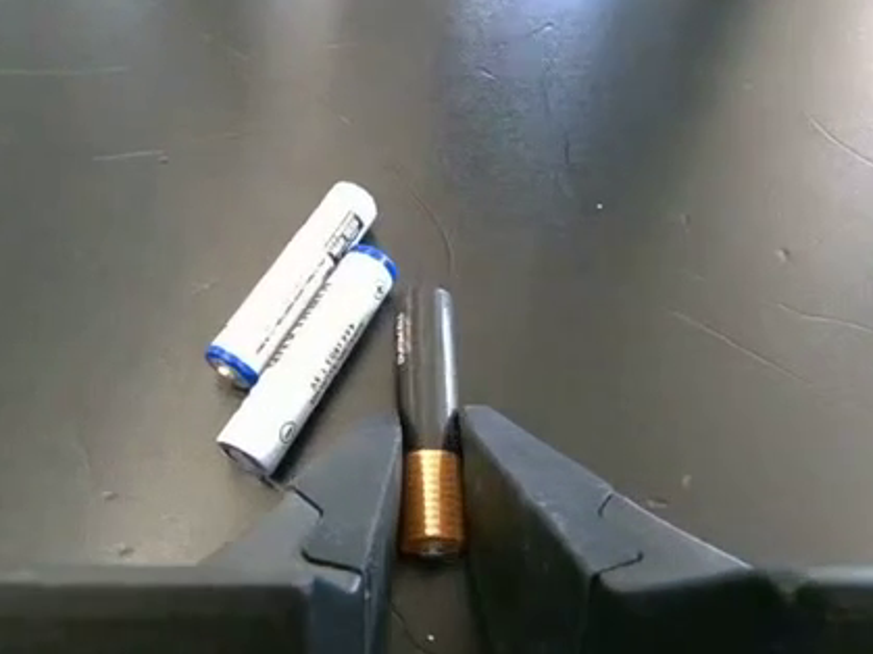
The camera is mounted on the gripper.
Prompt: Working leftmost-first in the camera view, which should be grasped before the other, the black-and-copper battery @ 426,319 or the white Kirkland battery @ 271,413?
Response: The white Kirkland battery.

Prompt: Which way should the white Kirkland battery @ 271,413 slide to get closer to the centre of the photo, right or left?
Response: Right.

